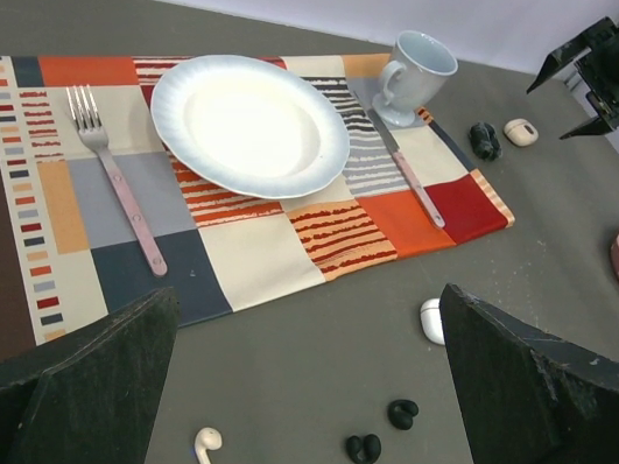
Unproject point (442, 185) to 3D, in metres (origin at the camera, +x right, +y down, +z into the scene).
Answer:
(0.166, -0.058, 0.573)

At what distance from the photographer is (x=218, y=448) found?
31.8cm

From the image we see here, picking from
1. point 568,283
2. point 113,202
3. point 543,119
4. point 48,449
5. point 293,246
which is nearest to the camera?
point 48,449

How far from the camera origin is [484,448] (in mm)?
112

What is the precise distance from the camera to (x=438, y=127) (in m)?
0.632

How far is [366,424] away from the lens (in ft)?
1.200

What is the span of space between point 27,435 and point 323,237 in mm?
391

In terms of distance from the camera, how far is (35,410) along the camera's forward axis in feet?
0.244

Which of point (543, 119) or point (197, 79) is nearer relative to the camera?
point (197, 79)

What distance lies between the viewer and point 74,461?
8.6 cm

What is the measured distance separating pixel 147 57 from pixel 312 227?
27.4 centimetres

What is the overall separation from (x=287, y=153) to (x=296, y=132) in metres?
0.035

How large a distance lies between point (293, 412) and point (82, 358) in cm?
28.8

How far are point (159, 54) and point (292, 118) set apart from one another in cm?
18.3

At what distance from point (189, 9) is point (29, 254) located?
1.391ft

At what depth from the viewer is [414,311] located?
0.450 meters

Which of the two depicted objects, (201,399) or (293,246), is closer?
(201,399)

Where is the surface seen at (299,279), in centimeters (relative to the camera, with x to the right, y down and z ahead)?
(-1.0, 4.3, 41.8)

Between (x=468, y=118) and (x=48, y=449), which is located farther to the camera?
(x=468, y=118)

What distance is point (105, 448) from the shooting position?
9.9 cm

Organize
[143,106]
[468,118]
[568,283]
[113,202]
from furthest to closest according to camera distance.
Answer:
[468,118]
[568,283]
[143,106]
[113,202]

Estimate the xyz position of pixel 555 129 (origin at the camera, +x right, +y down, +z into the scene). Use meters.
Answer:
(0.421, -0.175, 0.781)

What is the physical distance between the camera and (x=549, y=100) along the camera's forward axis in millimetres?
843
